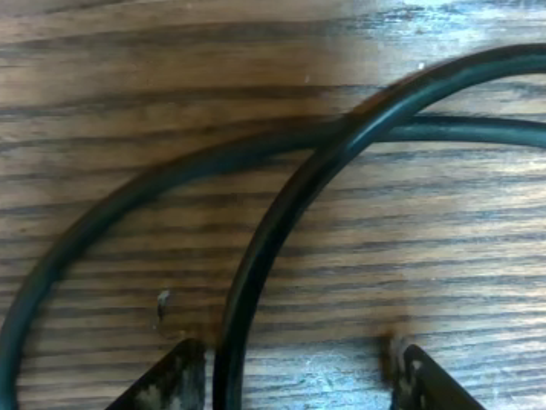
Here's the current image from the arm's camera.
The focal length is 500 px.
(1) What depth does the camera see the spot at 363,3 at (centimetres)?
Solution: Roughly 7.7 centimetres from the viewpoint.
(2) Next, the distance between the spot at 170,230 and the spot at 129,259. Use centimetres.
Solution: ~1.0 centimetres
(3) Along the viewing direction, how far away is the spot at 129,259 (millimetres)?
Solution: About 92 millimetres.
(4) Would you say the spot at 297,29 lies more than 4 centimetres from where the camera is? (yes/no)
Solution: Yes
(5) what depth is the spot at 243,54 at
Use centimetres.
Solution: It's 8.0 centimetres away.
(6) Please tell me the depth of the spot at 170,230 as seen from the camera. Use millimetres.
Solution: About 90 millimetres from the camera.
